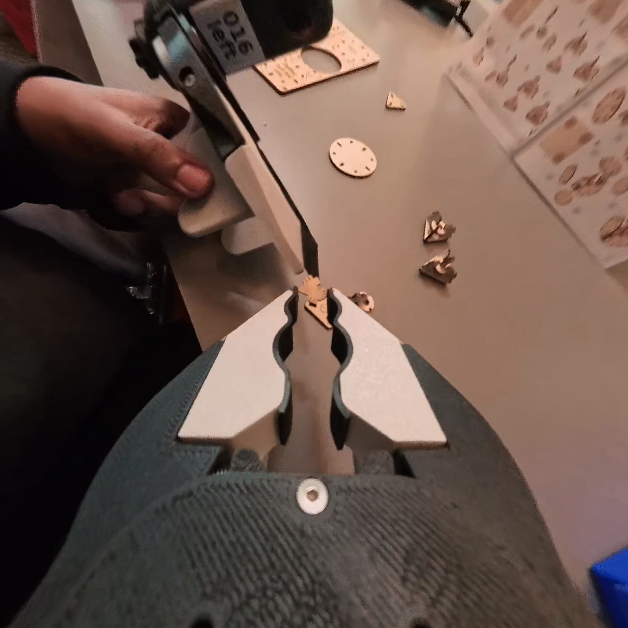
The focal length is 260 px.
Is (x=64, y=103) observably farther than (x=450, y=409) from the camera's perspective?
Yes

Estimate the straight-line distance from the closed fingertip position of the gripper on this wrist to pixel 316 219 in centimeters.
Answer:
11.8

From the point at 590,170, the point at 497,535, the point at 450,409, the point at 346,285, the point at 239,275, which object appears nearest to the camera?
the point at 497,535

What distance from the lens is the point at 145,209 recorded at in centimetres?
17.7

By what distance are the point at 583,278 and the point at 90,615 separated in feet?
1.437

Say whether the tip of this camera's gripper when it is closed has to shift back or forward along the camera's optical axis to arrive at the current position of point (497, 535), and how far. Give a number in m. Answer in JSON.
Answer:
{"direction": "back", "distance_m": 0.108}

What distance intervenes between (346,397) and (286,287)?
150 millimetres

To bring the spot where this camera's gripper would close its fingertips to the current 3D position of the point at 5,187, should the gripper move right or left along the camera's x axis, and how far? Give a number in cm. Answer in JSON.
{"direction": "left", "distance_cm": 18.1}

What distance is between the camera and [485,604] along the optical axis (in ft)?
0.126

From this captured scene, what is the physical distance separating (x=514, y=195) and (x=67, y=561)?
44.8 cm

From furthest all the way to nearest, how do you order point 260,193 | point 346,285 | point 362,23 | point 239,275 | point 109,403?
point 362,23 → point 346,285 → point 239,275 → point 109,403 → point 260,193

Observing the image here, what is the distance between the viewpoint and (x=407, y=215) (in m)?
0.275

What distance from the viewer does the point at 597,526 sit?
0.658 ft

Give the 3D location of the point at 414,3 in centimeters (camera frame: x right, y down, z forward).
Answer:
(17.4, -53.8, 45.6)

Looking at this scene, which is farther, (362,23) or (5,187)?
(362,23)

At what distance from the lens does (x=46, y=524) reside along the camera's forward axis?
0.124m

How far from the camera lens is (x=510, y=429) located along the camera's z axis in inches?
8.41

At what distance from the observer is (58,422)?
126 millimetres

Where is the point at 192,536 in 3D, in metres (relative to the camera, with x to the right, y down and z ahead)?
(-0.021, 0.038, 0.045)

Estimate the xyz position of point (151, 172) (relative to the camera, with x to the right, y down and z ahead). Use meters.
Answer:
(-0.086, -0.075, 0.140)

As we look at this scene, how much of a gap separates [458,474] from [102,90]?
0.236 m

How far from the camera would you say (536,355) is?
0.811 feet

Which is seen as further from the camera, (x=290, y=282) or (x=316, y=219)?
(x=316, y=219)

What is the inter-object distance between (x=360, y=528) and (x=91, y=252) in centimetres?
33.1

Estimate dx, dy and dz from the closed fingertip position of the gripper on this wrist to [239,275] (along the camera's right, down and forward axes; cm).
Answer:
(-5.9, -1.6, 5.6)

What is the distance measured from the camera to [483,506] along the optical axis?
0.171 ft
